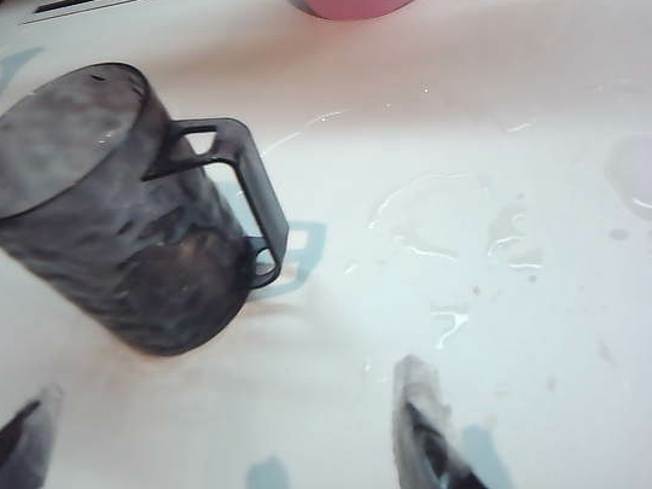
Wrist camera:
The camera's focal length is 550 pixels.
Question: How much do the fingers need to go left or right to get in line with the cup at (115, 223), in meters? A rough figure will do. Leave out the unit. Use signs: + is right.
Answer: -0.04

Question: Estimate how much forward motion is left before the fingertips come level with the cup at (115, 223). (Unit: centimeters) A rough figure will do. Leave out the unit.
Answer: 8

